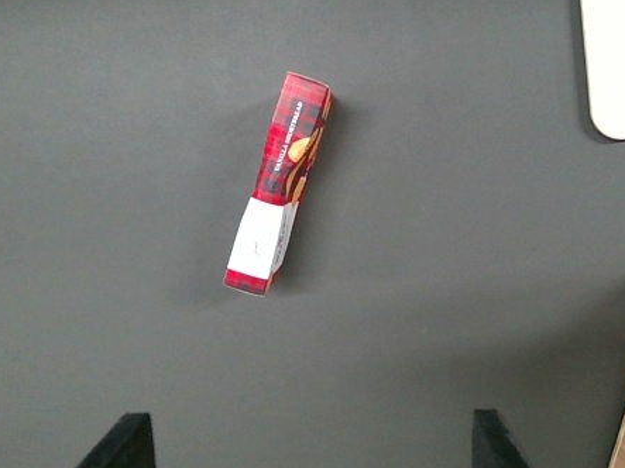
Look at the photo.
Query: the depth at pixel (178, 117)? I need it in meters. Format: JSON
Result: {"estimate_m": 0.616}
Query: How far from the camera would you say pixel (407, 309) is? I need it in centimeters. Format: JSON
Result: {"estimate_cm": 62.7}
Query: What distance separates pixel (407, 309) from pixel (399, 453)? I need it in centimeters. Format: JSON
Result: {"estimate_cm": 18.0}
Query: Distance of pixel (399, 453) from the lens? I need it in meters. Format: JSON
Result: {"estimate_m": 0.653}
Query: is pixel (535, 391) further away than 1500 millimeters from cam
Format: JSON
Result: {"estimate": false}
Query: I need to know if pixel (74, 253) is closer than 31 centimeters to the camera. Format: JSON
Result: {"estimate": false}
